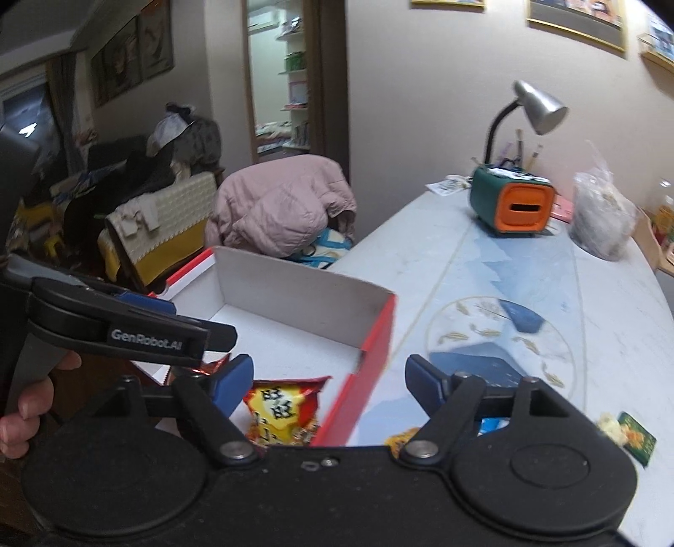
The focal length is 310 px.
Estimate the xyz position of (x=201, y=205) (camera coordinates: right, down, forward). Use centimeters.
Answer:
(-78.8, -49.7, 175.0)

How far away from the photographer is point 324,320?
415 millimetres

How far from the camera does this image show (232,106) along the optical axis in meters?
1.772

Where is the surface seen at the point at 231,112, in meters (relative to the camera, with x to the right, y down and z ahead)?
(-0.663, -1.163, 1.789)

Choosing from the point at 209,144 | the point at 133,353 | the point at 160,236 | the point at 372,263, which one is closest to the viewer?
the point at 133,353

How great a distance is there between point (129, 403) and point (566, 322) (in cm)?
58.8

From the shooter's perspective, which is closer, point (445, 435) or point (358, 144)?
point (445, 435)

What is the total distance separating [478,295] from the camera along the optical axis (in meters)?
0.501

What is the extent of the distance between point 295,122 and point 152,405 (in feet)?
11.347

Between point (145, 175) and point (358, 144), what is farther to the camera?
point (145, 175)

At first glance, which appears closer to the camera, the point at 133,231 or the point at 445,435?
the point at 445,435

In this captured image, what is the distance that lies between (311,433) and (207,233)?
3.147ft

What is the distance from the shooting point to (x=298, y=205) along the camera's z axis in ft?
3.353

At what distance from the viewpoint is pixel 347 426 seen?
283 millimetres

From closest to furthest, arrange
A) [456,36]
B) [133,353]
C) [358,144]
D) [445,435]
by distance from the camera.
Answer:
[445,435] < [133,353] < [456,36] < [358,144]

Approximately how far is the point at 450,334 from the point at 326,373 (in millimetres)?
190

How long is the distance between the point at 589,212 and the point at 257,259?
792 millimetres

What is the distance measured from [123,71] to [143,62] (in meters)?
0.510

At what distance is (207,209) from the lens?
1797 millimetres

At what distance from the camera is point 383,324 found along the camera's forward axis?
1.020 feet

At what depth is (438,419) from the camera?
0.224 feet

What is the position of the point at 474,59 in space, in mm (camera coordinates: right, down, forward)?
(516, -819, 818)

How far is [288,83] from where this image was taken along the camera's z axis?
283.4 centimetres
